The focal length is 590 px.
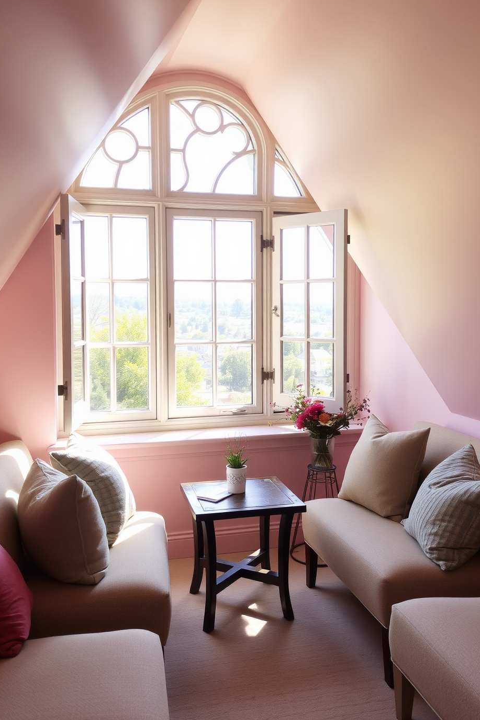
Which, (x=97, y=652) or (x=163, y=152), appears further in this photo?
(x=163, y=152)

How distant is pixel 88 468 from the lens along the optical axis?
8.85 ft

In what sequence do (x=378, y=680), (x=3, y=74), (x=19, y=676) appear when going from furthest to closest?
1. (x=378, y=680)
2. (x=19, y=676)
3. (x=3, y=74)

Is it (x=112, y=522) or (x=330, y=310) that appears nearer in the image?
(x=112, y=522)

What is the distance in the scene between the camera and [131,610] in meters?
2.25

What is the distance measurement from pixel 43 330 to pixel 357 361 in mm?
2187

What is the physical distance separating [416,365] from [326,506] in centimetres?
109

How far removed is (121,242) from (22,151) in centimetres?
201

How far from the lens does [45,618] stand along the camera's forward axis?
216 cm

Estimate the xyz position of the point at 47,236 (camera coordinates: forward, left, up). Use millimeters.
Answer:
(3398, 1111, 715)

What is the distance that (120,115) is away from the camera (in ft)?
11.9

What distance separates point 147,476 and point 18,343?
3.63 ft

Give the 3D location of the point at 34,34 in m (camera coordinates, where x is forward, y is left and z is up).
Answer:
(1.35, 0.47, 0.75)

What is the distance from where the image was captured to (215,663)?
8.52ft

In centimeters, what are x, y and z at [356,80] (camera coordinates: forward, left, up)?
(262, -52, 125)

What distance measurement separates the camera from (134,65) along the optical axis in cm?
249

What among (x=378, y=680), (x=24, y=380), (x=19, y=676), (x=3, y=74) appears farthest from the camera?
(x=24, y=380)

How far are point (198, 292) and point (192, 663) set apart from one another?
2282 millimetres

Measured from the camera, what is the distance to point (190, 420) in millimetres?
3965

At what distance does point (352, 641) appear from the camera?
2.77 m

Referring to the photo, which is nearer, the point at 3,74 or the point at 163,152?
the point at 3,74

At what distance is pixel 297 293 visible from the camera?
3.97m

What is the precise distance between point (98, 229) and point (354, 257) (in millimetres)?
1676
